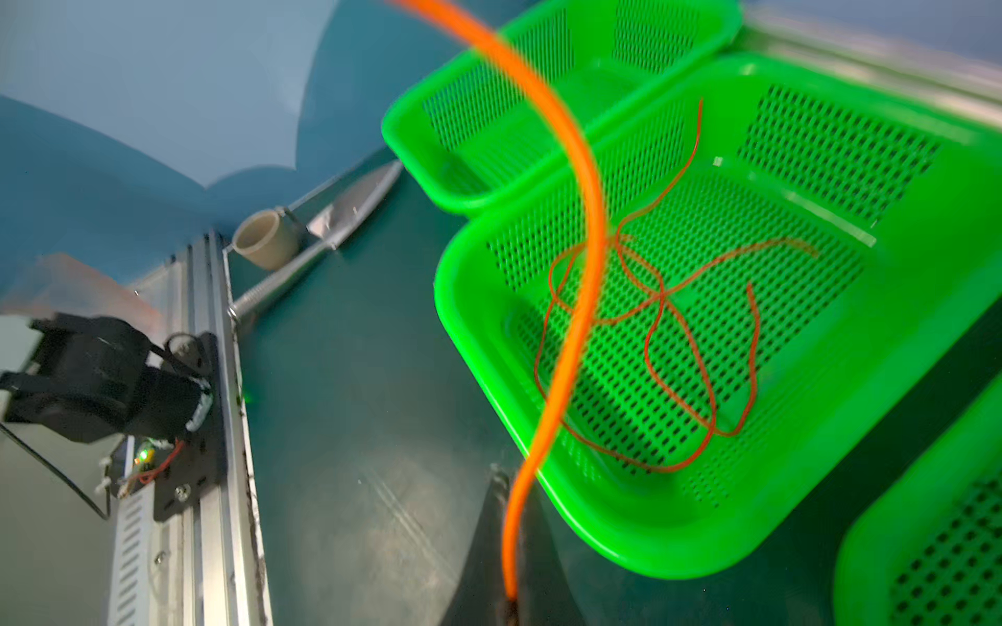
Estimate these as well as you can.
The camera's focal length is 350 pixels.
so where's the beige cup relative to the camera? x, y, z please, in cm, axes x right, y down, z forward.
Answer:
[-31.2, -6.6, 46.4]
